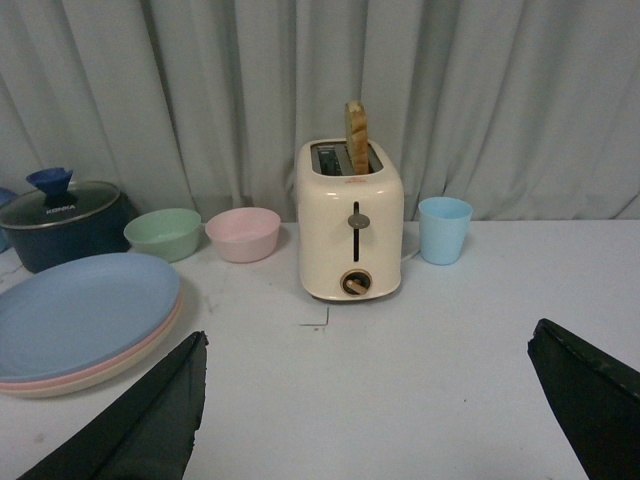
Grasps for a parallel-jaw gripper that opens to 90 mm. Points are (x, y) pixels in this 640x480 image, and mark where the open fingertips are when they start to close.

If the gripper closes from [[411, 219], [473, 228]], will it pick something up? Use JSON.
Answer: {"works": true}

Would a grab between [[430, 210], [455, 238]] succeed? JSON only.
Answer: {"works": false, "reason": "blocked"}

